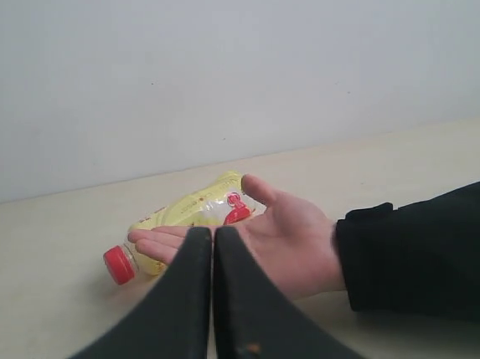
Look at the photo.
Q1. Which has fewer pixel columns between it and the image's right edge: the red cap at pixel (117,263) or the yellow bottle at pixel (220,204)?
A. the yellow bottle B. the red cap
A1. A

Q2. A tray lid slides in from the camera's right side. Which is hidden last: the red cap at pixel (117,263) or the yellow bottle at pixel (220,204)?
A. the yellow bottle B. the red cap
A2. B

